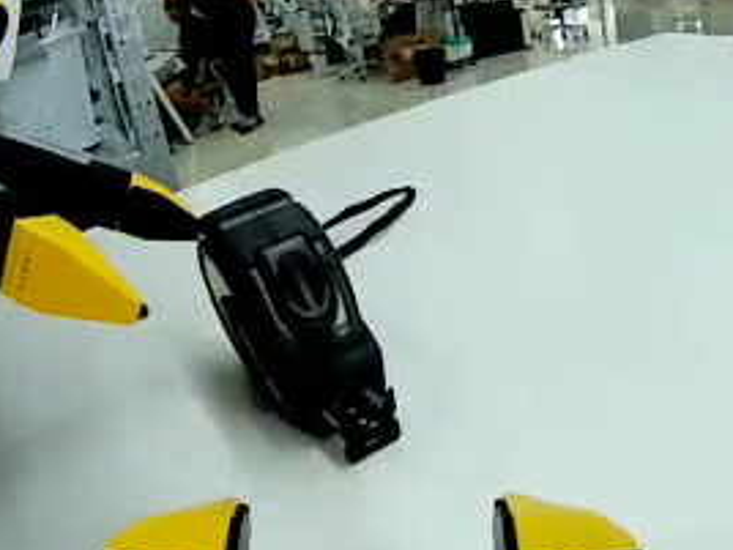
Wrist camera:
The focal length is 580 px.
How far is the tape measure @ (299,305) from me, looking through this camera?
20.7 centimeters
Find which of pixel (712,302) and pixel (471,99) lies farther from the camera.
pixel (471,99)
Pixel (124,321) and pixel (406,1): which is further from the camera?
pixel (406,1)
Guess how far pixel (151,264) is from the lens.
42.0 centimeters
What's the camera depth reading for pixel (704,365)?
20.7 centimeters
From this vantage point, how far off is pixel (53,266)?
16.5 centimeters
